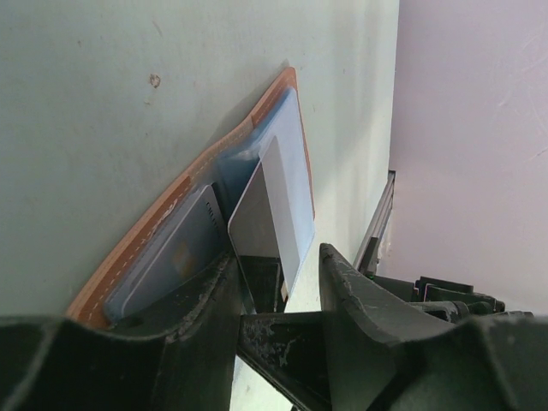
| estimated 3D distance, the spot at column 272, row 392 to the spot at column 506, row 115 | 0.575 metres |
| estimated 3D distance, the spot at column 311, row 314 to the spot at column 304, row 62 | 0.140 metres |
| estimated 3D distance, the spot at column 107, row 122 to the spot at column 70, row 122 | 0.010 metres |
| lens-to-spot at column 70, row 122 distance | 0.083 metres |
